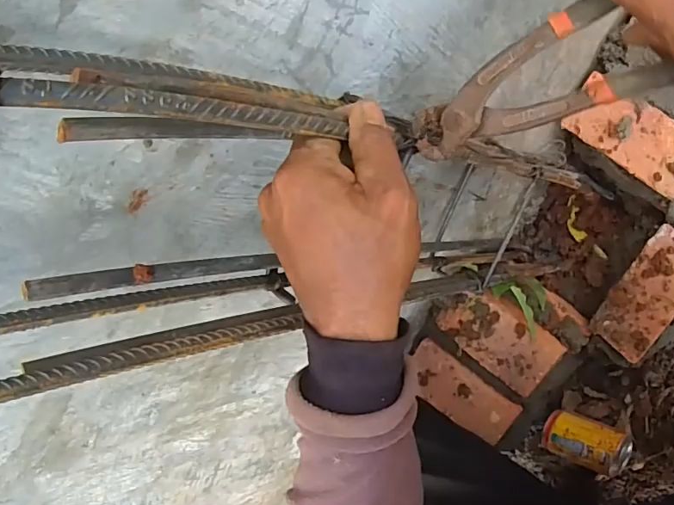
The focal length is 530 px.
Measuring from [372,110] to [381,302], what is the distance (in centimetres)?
10.2

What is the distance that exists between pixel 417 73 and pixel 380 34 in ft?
0.191

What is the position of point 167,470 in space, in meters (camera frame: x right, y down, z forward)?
(-0.179, 0.200, 0.472)

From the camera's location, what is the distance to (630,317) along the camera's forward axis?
1.781ft

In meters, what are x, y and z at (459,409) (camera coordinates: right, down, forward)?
(0.155, 0.205, 0.657)

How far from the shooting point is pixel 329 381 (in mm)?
243

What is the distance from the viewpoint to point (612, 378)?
649mm

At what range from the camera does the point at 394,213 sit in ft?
0.787

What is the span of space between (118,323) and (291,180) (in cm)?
17.1

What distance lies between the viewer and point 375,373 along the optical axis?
0.787 feet

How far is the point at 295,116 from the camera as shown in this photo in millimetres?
239

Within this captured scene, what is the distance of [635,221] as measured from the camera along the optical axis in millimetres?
613

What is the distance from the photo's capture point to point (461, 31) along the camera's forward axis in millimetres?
371

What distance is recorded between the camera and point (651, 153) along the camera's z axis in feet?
1.612

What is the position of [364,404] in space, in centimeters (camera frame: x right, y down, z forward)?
(1.1, 7.0, 24.0)
